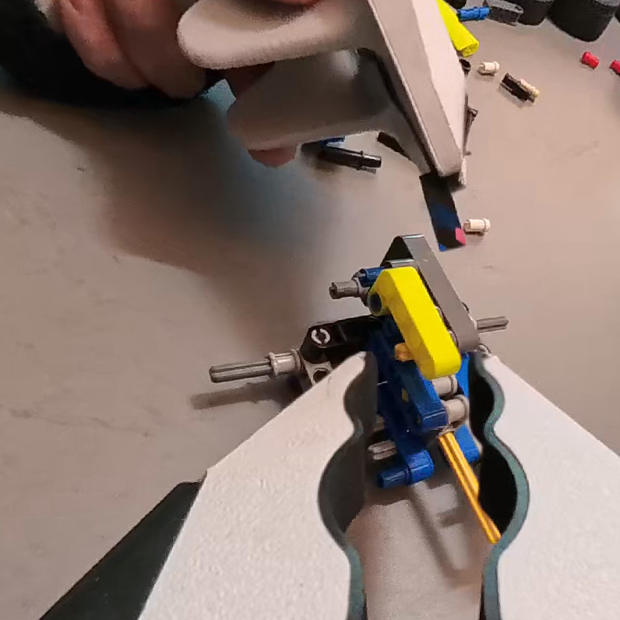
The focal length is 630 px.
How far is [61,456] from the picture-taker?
0.522 ft

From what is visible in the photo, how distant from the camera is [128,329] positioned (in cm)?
18.6

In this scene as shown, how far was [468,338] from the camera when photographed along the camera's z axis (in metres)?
0.164

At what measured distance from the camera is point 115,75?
0.705 feet

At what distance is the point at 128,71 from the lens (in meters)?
0.215

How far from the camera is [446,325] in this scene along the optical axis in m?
0.166

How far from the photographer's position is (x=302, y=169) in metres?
0.248
